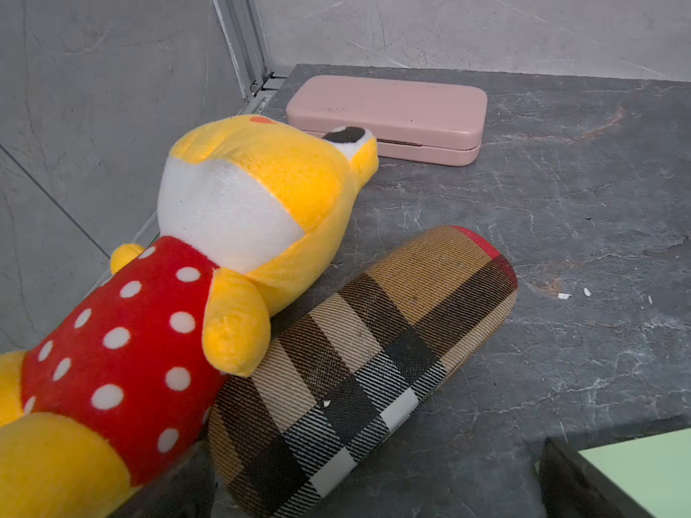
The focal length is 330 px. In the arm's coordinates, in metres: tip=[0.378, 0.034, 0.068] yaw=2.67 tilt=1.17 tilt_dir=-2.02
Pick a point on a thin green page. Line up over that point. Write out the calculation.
Thin green page: pixel (681, 472)
Where the gripper would land: (381, 498)
Offset right in the image: about 0.118 m
Offset up in the image: about 0.005 m
Image right, in the arm's axes = (cos(yaw), sin(yaw)) = (cos(2.67), sin(2.67)) = (-0.891, 0.454)
Image up, in the arm's axes = (-sin(yaw), cos(yaw)) = (-0.454, -0.891)
Move = offset right * image right + offset up * image up = 0.118 * (-0.891, 0.454) + 0.005 * (-0.454, -0.891) = (-0.107, 0.049) m
Goal = tip + move = (0.378, 0.034) + (-0.107, 0.049) = (0.271, 0.083) m
Length of the move = sqrt((-0.107)^2 + 0.049^2) = 0.118 m
Lined up before the move (within 0.02 m)? 0.118 >= 0.02, so no
